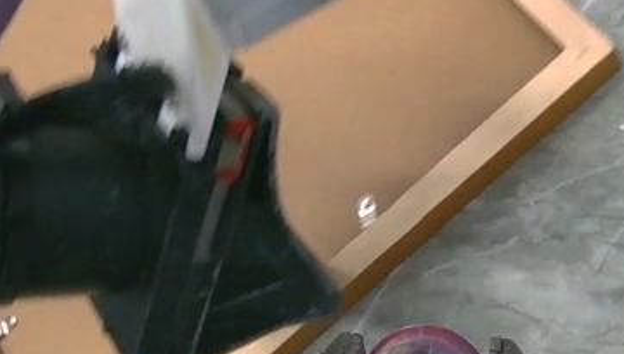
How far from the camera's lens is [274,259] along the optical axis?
27.7 centimetres

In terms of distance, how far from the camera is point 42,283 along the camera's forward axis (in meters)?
0.222

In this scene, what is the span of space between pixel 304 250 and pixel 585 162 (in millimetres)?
126

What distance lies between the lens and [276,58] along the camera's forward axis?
1.282 ft

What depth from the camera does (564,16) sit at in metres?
0.323

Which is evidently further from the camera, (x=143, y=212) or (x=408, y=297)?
(x=408, y=297)

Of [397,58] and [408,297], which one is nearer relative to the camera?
[408,297]

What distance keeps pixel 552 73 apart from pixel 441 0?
69 mm

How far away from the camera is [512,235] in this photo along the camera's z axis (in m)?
0.314

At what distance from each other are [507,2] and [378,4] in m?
0.064

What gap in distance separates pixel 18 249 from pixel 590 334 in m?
0.205

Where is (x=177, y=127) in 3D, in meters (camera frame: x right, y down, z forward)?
(-0.036, -0.013, 0.223)

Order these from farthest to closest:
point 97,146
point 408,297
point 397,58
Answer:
point 397,58, point 408,297, point 97,146

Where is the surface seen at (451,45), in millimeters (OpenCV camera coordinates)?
(65, -60, 346)

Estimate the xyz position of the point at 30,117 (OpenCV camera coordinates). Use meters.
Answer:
(-0.073, -0.015, 0.221)

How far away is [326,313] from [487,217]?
0.269ft

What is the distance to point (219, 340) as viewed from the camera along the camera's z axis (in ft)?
0.901

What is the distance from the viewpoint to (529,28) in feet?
1.086

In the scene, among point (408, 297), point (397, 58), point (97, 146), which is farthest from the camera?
point (397, 58)

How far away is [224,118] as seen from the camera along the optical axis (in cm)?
21.9

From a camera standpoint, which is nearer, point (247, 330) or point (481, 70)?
point (247, 330)

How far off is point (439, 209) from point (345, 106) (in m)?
0.071

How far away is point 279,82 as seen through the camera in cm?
38.5
